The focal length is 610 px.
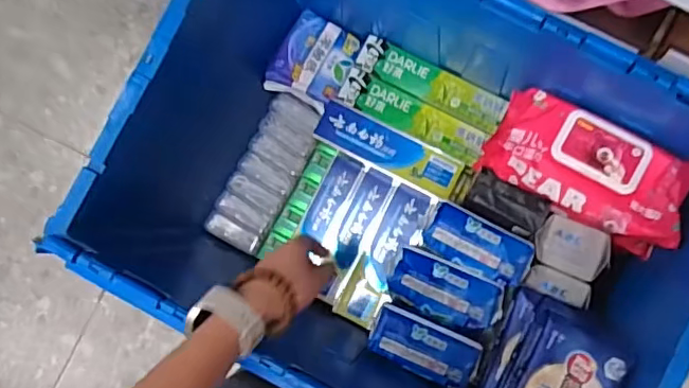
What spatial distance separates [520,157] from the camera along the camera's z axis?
0.64 meters

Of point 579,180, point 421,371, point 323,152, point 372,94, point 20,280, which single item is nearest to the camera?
point 579,180

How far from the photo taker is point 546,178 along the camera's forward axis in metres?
0.64

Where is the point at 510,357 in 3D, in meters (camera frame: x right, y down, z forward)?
(0.183, 0.178, 0.645)

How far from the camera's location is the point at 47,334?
4.747 feet

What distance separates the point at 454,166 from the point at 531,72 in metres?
0.15

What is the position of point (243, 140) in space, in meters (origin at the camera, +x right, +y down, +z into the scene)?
(-0.138, -0.074, 0.883)

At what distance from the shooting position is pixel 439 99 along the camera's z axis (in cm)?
76.7

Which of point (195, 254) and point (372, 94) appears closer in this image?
point (372, 94)

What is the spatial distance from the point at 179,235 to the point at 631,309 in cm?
59.0

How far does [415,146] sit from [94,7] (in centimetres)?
105.0

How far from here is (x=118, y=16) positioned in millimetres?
1482

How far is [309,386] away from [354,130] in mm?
342

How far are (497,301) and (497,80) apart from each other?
26.6 cm

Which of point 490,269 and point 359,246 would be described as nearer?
point 490,269

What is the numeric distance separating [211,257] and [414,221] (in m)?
0.29

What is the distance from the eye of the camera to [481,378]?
0.69 m

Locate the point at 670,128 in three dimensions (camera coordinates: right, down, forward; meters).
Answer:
(0.352, -0.070, 0.629)

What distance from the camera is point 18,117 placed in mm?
1458

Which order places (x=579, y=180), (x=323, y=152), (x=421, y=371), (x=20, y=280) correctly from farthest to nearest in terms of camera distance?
(x=20, y=280)
(x=323, y=152)
(x=421, y=371)
(x=579, y=180)

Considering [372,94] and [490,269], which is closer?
[490,269]

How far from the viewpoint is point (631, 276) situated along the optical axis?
2.234 feet

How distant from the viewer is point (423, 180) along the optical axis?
76.4 centimetres
